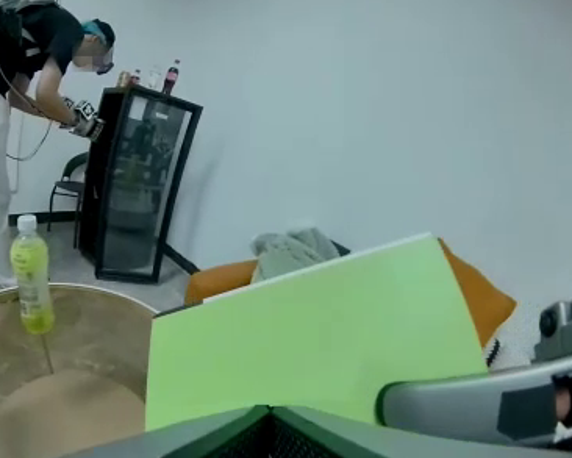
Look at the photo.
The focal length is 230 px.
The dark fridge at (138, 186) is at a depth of 114.8 cm.
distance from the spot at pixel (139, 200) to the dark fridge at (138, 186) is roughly 7.7 cm
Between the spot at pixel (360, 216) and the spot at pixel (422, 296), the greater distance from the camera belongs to the spot at pixel (360, 216).
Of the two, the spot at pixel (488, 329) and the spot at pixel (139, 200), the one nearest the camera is the spot at pixel (488, 329).
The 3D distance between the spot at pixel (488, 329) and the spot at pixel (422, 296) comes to 83.2 cm.
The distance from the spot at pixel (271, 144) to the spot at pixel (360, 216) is 60.2 cm.
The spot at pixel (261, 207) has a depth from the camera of 128.3 cm.
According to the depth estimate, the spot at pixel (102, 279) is 112.6 cm from the camera.
